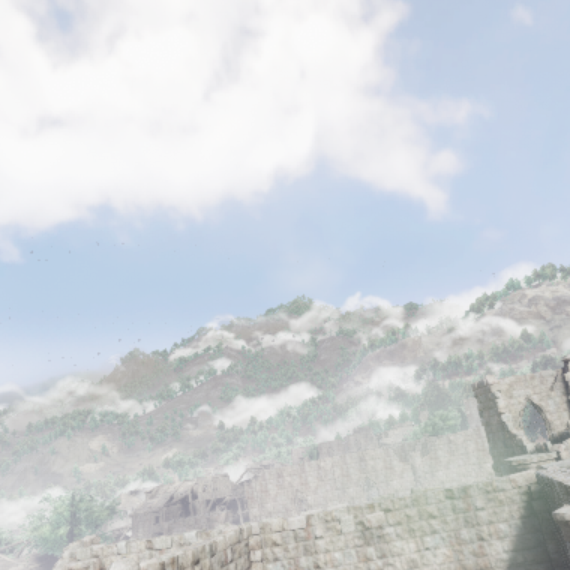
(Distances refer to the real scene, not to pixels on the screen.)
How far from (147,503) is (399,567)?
63220 mm

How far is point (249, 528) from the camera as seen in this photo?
1488 cm

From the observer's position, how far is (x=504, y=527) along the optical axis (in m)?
12.7

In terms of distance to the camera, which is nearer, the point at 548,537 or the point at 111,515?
the point at 548,537

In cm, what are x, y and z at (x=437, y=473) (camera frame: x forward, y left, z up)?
(4752, -1623, -2022)

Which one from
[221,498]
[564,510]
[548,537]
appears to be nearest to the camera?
[564,510]

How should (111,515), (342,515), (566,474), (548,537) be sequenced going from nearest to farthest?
(566,474)
(548,537)
(342,515)
(111,515)

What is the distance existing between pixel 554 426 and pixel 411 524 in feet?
53.1

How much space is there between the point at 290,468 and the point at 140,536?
2627cm

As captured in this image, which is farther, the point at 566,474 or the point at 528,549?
the point at 528,549

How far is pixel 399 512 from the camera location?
13753mm

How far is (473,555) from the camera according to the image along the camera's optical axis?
12.7 meters

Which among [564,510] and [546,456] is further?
[546,456]

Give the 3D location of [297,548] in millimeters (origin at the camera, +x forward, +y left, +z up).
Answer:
(14380, -459, -8339)

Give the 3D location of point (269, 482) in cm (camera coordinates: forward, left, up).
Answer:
(5458, 154, -2340)

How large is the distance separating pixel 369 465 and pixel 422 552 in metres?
39.8

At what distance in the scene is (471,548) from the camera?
12.8 metres

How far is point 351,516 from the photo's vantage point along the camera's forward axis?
14120mm

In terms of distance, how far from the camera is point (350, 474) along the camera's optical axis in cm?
5120

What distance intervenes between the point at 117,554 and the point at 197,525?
44329 millimetres

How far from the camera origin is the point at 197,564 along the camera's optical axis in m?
11.5

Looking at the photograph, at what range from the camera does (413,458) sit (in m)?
48.7

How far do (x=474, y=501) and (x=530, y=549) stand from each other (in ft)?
6.33
